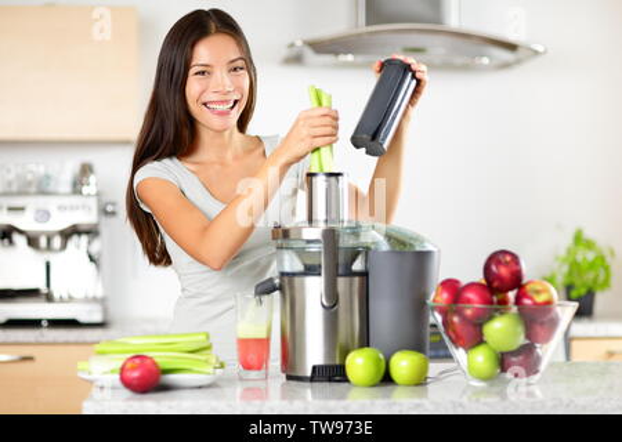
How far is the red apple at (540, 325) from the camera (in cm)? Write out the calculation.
Opposite edges: (540, 306), (540, 344)
Actual size: about 6.3 cm
Size in the image = 344 - 306 = 38 px
Focal length: about 1410 px
Distance from the camera = focal length * actual size / size in the image = 1410 * 6.3 / 38 = 233.8 cm
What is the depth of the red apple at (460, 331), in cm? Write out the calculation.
Opposite edges: (465, 308), (465, 350)
Actual size: about 6.9 cm
Size in the image = 350 - 308 = 42 px
Distance from the camera = focal length * actual size / size in the image = 1410 * 6.9 / 42 = 231.6 cm
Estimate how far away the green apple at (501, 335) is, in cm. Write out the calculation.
Opposite edges: (482, 332), (524, 332)
Actual size: about 7.1 cm
Size in the image = 524 - 482 = 42 px
Distance from the camera = focal length * actual size / size in the image = 1410 * 7.1 / 42 = 238.4 cm
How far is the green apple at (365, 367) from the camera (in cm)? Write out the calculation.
Opposite edges: (344, 366), (385, 366)
Actual size: about 7.1 cm
Size in the image = 385 - 344 = 41 px
Distance from the camera = focal length * actual size / size in the image = 1410 * 7.1 / 41 = 244.2 cm
